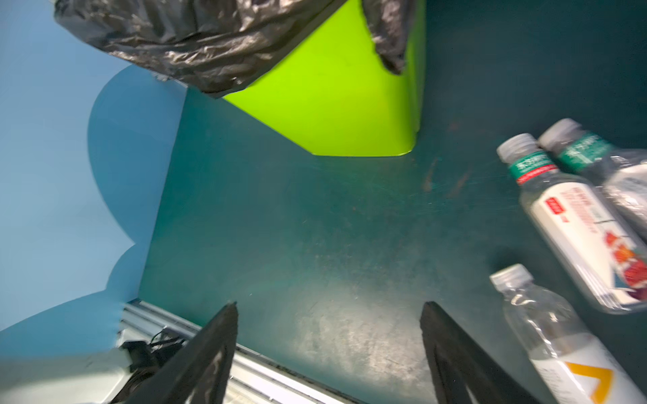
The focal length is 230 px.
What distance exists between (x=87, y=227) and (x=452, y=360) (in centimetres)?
88.4

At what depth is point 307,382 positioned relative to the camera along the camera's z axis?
0.405 m

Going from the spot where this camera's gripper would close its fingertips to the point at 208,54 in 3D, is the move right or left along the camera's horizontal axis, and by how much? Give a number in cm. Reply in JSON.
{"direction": "left", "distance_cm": 9.8}

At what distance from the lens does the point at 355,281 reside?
1.323 feet

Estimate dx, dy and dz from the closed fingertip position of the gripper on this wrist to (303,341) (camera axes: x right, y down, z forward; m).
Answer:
(-0.040, 0.220, 0.328)

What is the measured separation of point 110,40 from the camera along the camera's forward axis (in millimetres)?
182

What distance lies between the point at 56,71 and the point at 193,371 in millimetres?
863

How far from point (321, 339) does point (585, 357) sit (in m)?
0.335

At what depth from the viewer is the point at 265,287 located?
48.6 centimetres

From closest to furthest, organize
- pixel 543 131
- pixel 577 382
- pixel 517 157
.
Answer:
1. pixel 577 382
2. pixel 517 157
3. pixel 543 131

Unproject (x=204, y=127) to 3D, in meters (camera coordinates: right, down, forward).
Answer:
(-0.387, -0.177, 0.725)

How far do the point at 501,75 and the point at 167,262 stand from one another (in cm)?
88.1

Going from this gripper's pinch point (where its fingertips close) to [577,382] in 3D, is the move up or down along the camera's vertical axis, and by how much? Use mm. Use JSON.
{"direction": "down", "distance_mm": 130}

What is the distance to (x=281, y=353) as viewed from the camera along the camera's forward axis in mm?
437

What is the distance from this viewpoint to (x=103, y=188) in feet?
2.109

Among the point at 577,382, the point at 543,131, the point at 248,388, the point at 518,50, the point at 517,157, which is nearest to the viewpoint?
the point at 577,382

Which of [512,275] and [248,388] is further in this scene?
[248,388]

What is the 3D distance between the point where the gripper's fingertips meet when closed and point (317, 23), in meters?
0.165

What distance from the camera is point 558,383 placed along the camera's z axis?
0.234 meters

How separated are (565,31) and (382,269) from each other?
0.447m

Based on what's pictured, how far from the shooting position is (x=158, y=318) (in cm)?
61.1

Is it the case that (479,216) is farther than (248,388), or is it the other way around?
(248,388)

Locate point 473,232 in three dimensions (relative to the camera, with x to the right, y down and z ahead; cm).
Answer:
(22.3, 6.5, 34.1)

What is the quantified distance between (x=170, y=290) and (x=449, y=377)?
0.746m

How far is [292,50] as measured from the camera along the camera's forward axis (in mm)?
189

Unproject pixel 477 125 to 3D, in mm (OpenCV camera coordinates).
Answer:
(249, -93, 371)

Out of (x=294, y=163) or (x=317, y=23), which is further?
(x=294, y=163)
